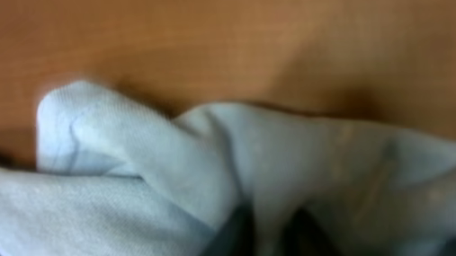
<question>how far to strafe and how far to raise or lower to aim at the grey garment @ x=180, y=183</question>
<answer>1.2 inches left, then 0.4 inches up</answer>
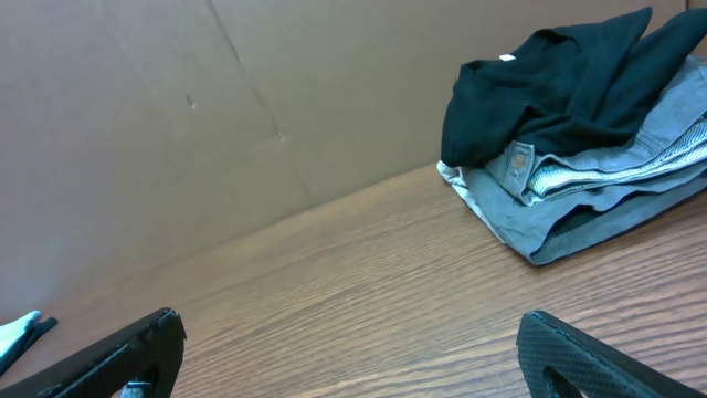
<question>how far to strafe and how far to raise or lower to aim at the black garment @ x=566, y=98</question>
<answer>8.6 inches right, then 0.5 inches up</answer>
